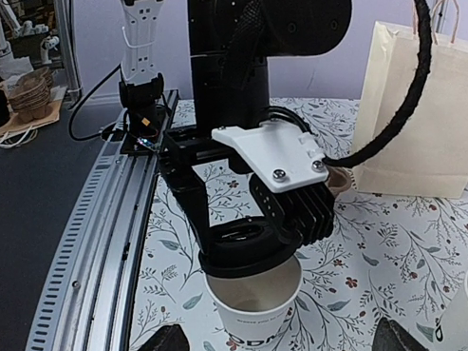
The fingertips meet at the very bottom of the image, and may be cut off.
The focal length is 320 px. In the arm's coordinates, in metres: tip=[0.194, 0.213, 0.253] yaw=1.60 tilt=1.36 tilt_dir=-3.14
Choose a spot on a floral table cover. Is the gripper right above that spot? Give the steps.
Floral table cover: pixel (396, 258)
Going straight down, the gripper lands: below the picture
Gap right in the picture ~ 0.195 m
Gap up in the picture ~ 0.228 m
Picture right, in the arm's axes = (cos(yaw), sin(yaw)) = (cos(1.60), sin(1.60)) = (-0.029, 1.000)
Picture up, in the arm's axes = (-sin(yaw), cos(yaw)) = (-1.000, -0.029)
Move = gap right * picture right + gap up * picture up = 0.195 * (-0.029, 1.000) + 0.228 * (-1.000, -0.029) = (-0.234, 0.188) m
Goal = tip + move = (0.194, 0.213) + (-0.234, 0.188) = (-0.040, 0.401) m
Distance to move = sqrt((-0.234)**2 + 0.188**2) = 0.300 m
Lined up (within 0.02 m)? 0.300 >= 0.02, so no
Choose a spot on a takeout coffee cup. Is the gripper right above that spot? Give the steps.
Takeout coffee cup: pixel (252, 304)
Going straight down, the gripper lands: below the picture
Gap right in the picture ~ -0.009 m
Gap up in the picture ~ 0.104 m
Picture right, in the arm's axes = (cos(yaw), sin(yaw)) = (cos(1.60), sin(1.60)) = (-0.029, 1.000)
Picture up, in the arm's axes = (-sin(yaw), cos(yaw)) = (-1.000, -0.029)
Move = gap right * picture right + gap up * picture up = -0.009 * (-0.029, 1.000) + 0.104 * (-1.000, -0.029) = (-0.104, -0.012) m
Goal = tip + move = (0.194, 0.213) + (-0.104, -0.012) = (0.090, 0.201) m
Distance to move = sqrt((-0.104)**2 + (-0.012)**2) = 0.105 m
Lined up (within 0.02 m)? 0.105 >= 0.02, so no
